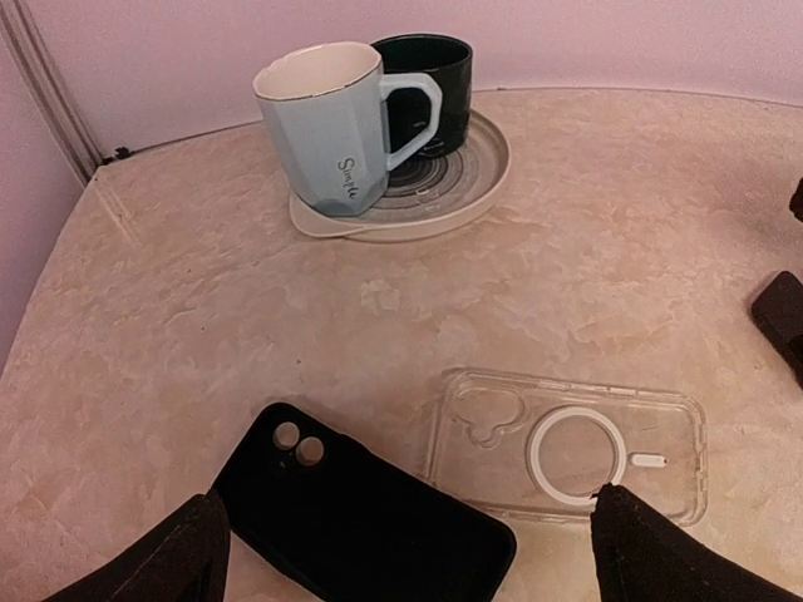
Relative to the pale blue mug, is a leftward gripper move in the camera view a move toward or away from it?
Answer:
toward
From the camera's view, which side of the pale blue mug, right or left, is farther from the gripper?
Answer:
left
